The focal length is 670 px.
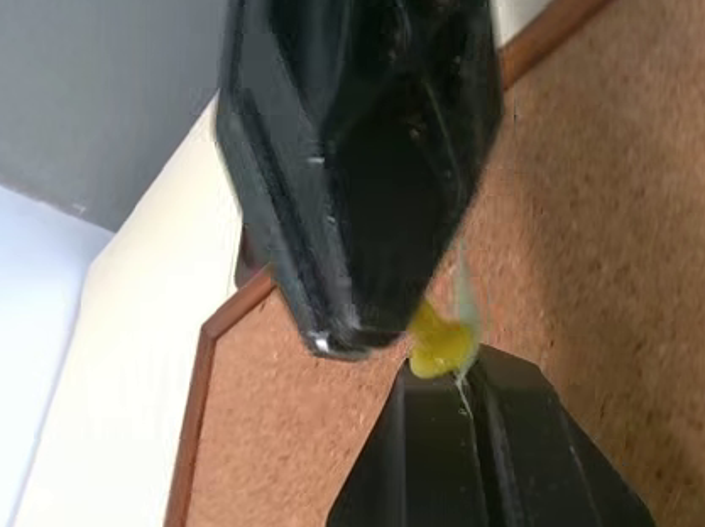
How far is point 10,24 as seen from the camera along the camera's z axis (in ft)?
2.135

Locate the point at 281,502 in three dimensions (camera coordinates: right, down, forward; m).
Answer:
(-0.023, 0.078, 0.212)

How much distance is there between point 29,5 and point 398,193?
0.684 m

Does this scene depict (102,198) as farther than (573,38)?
Yes

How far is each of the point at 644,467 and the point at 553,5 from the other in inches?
5.40

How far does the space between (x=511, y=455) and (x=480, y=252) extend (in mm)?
116

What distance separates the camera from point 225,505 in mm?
246

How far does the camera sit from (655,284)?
127 millimetres

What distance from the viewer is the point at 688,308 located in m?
0.119

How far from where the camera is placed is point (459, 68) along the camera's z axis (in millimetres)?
65

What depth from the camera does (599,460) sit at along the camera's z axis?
6.7 cm

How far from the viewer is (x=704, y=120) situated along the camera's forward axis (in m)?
0.134

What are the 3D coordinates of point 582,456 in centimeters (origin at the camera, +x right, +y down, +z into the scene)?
(2.4, 2.0, 6.7)

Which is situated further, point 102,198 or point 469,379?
point 102,198

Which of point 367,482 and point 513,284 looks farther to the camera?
point 513,284

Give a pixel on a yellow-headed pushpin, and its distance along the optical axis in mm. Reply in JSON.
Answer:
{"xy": [440, 348], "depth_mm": 87}

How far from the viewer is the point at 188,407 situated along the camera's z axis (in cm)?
31.6

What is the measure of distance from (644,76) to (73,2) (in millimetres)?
607
